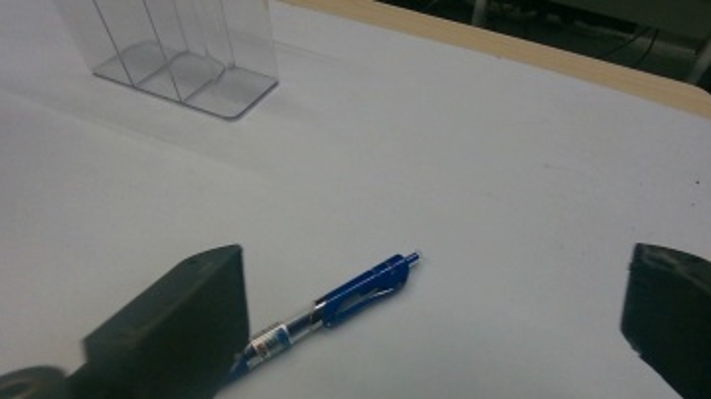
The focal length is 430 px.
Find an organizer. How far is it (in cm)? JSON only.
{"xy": [186, 50], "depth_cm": 25.4}
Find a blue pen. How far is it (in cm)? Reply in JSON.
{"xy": [378, 283], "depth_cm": 20.5}
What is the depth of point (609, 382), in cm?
18.9
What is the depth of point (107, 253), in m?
0.213
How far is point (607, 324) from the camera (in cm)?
20.8
